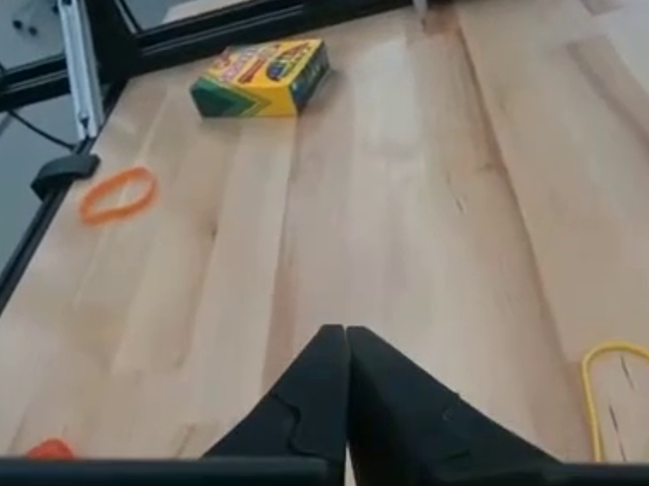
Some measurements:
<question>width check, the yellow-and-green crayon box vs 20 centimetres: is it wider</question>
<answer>no</answer>
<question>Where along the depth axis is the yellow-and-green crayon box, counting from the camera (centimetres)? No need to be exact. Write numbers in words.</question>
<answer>forty-four centimetres</answer>
